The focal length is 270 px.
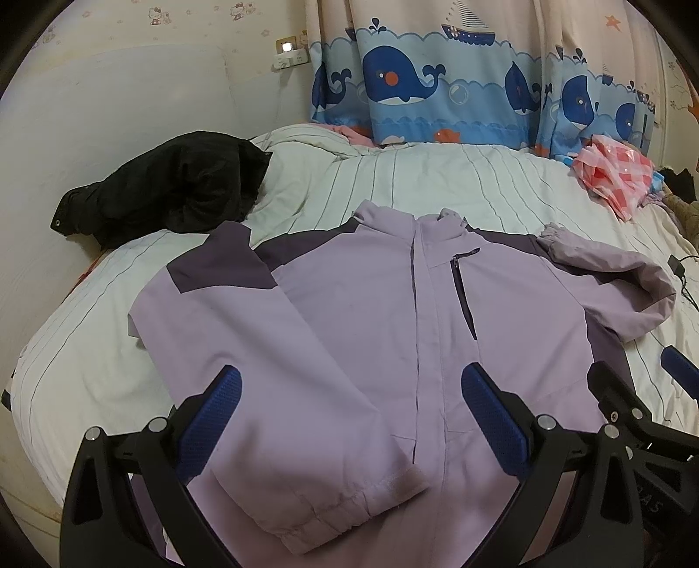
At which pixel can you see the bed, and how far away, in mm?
(437,184), 609 mm

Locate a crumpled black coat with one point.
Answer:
[175,188]

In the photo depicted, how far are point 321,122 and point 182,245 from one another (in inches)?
30.52

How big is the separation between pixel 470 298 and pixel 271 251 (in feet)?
0.95

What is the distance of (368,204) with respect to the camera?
0.42m

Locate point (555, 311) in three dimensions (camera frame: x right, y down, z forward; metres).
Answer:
(0.230, 0.023, 0.237)

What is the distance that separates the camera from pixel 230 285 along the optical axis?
9.38 inches

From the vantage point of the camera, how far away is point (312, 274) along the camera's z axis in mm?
333

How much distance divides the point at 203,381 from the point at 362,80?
3.170ft

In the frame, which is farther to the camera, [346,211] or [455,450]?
[346,211]

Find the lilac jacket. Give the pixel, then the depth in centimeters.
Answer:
(371, 315), 27.8 centimeters

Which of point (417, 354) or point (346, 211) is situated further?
point (346, 211)

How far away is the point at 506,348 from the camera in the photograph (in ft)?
0.73

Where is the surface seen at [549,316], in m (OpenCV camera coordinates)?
(0.218, 0.028, 0.235)

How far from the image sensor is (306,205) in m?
0.62

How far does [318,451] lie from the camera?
156mm

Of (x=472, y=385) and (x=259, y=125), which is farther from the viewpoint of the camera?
(x=259, y=125)

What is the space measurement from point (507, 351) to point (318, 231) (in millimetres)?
314

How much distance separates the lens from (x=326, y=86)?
2.554 feet

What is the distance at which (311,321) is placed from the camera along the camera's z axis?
0.28 metres
